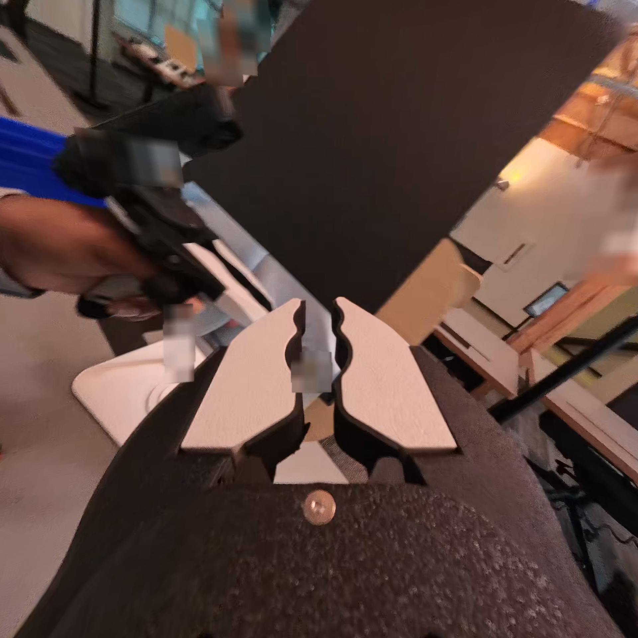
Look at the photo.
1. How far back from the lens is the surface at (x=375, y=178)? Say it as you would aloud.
twenty-five centimetres
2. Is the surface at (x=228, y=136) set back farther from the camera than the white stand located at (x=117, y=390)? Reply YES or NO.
NO
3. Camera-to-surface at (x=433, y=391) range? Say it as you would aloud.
eight centimetres
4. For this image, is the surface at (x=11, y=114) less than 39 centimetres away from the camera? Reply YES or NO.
NO
